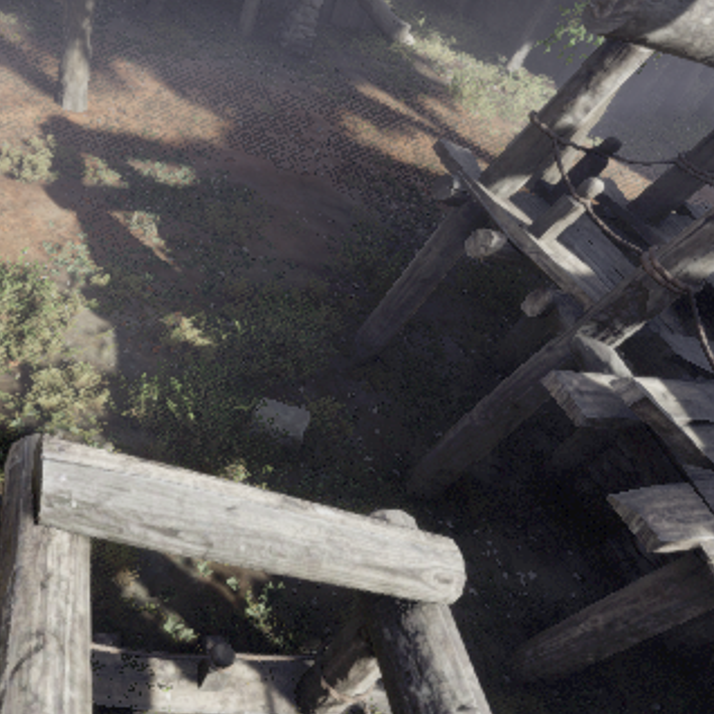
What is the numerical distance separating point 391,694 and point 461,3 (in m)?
26.6

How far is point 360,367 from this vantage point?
10276 mm

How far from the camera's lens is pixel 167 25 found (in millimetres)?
17112

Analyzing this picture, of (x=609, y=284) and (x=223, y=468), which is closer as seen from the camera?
(x=223, y=468)

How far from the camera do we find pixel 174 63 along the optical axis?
51.3ft

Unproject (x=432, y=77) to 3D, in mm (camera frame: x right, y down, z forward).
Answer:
(1712, -7273, 21071)

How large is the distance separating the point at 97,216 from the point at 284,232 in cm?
311

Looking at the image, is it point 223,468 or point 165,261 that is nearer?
point 223,468

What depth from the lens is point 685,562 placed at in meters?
6.15

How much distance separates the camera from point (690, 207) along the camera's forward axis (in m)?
11.2

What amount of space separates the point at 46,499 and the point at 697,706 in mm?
7222

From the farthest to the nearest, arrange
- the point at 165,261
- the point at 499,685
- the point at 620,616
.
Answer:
the point at 165,261, the point at 499,685, the point at 620,616

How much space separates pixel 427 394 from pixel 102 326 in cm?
453

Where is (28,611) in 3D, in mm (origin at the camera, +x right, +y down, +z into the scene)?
(-1309, 1014, 2576)

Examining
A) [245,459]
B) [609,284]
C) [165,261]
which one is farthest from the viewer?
[165,261]

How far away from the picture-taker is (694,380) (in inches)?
290

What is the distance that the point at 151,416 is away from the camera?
7.73m

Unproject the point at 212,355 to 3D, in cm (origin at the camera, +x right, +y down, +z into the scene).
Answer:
(-188, 1, 903)

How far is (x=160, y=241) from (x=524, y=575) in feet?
22.3

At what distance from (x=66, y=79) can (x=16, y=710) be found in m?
12.2

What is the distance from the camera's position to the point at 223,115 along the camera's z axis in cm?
1458

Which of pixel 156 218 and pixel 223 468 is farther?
pixel 156 218

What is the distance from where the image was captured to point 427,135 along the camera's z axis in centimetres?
1773
